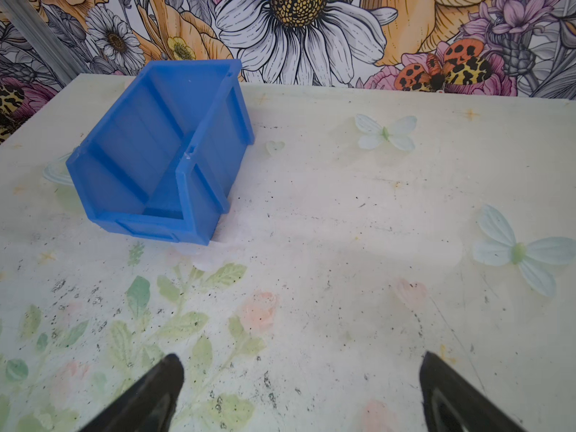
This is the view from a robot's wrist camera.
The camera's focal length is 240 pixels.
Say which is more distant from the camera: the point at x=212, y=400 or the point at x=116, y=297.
point at x=116, y=297
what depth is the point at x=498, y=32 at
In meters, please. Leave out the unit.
0.358
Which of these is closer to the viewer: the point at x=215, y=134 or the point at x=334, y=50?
point at x=215, y=134
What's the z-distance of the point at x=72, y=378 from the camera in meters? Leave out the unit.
0.271
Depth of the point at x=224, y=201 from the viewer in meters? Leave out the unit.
0.334
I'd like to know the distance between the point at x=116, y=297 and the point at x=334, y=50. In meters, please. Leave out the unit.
0.499
